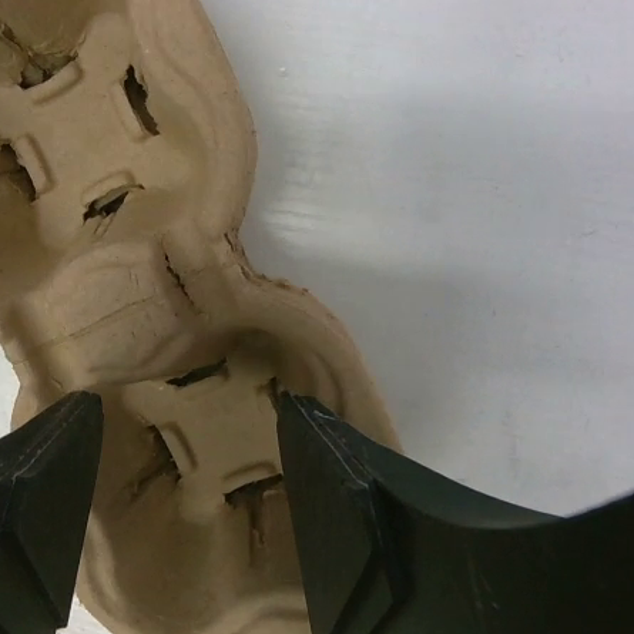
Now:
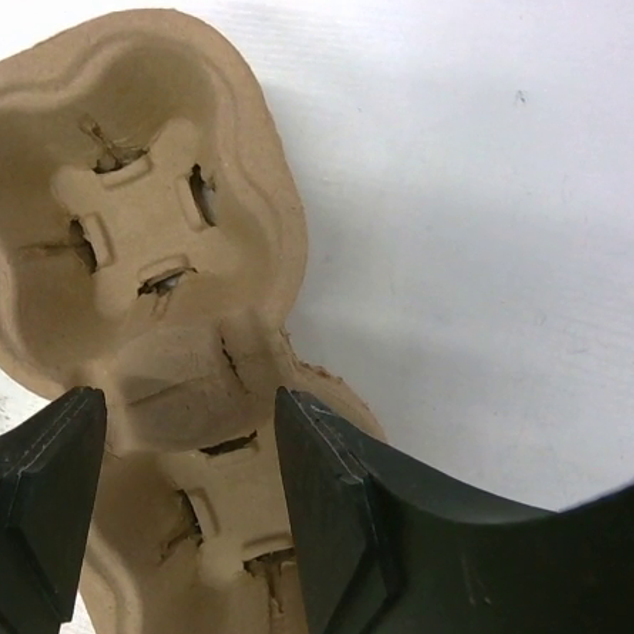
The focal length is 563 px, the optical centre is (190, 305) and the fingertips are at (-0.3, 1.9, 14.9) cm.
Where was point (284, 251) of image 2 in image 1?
[220, 145]
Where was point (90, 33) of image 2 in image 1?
out of view
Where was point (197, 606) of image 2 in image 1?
[177, 543]
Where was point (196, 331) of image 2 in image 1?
[134, 249]
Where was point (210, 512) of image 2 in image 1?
[184, 446]
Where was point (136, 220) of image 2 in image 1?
[72, 137]
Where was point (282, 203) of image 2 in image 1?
[213, 88]
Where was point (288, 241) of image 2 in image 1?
[224, 133]
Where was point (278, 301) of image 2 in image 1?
[218, 204]
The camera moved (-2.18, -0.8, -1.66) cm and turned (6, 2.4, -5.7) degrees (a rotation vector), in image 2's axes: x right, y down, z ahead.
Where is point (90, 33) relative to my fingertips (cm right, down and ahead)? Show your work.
In image 1: out of view, so can't triangulate
Depth by eye ≈ 15.5 cm
Right of the camera = (x − centre x) × depth ÷ focal length = (90 − 190) × 15.5 ÷ 563 = -2.8 cm
Down from the camera = (y − centre y) × depth ÷ focal length = (33 − 305) × 15.5 ÷ 563 = -7.5 cm
From the fingertips = (right, down, depth) − fingertips = (-2.8, -7.5, 15.5) − (-0.3, 1.9, 14.9) = (-2.5, -9.4, 0.6) cm
Would the fingertips close on that exact spot? no
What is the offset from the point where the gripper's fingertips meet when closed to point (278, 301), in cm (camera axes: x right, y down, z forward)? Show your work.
In image 1: (218, 204)
Lens distortion: small
With the camera's turn undone = (218, 204) rotated by (-6, -2.4, 5.7) degrees = (201, 266)
Parallax in x = 201 − 278 = -77 px
Pixels from centre = 201 − 190 = 11 px
Depth = (focal length × move right − pixels from centre × move ahead) ÷ parallax = (563 × (-2.18) − 11 × (-1.66)) ÷ (-77) = (-1227.34 − (-18.26)) ÷ (-77) = -1209.08 ÷ (-77) = 15.7 cm
Right of the camera = (x − centre x) × depth ÷ focal length = (278 − 190) × 15.7 ÷ 563 = 2.5 cm
Down from the camera = (y − centre y) × depth ÷ focal length = (301 − 305) × 15.7 ÷ 563 = -0.1 cm
From the fingertips = (right, down, depth) − fingertips = (2.5, -0.1, 15.7) − (-0.3, 1.9, 14.9) = (2.8, -2.0, 0.8) cm
Would the fingertips close on that exact spot? no
